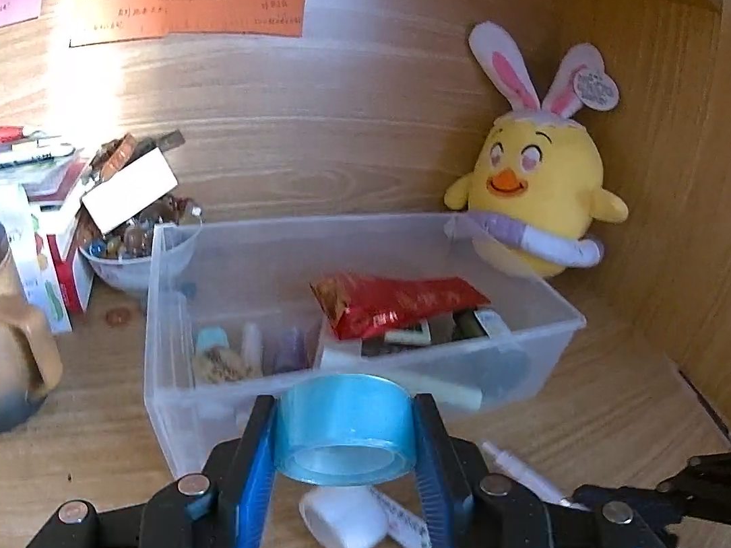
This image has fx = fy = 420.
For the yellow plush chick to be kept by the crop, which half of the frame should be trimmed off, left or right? Left.
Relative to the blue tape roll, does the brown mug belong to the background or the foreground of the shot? The background.
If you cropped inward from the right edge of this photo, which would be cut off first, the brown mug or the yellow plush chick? The yellow plush chick.
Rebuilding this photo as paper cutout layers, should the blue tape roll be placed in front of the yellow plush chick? Yes.
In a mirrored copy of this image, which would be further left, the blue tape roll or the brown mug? The blue tape roll.
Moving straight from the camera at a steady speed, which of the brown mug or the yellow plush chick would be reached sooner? The brown mug.
